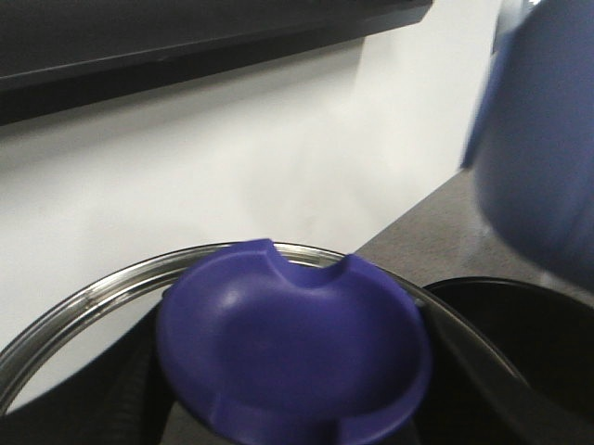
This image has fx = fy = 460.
Input: Pick the farther one: the point at <128, 376> or the point at <580, 369>.
Output: point at <580, 369>
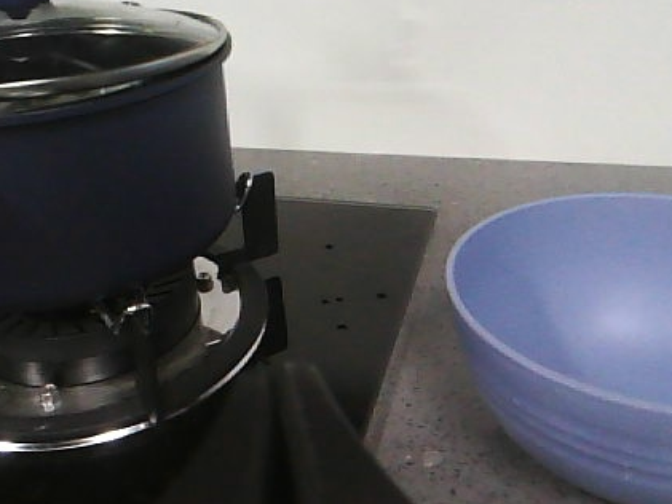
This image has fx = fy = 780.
Input: Pick the farther one: the point at <548, 75> or the point at <586, 493>.
Output: point at <548, 75>
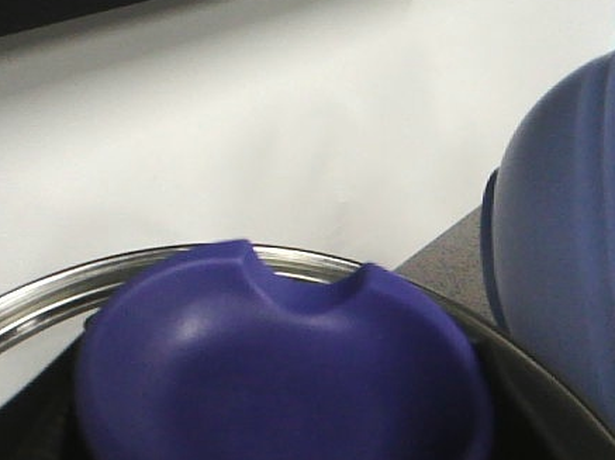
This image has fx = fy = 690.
Input: Pick the farther one: the point at <398, 59> or the point at <472, 162>.
Output: point at <472, 162>
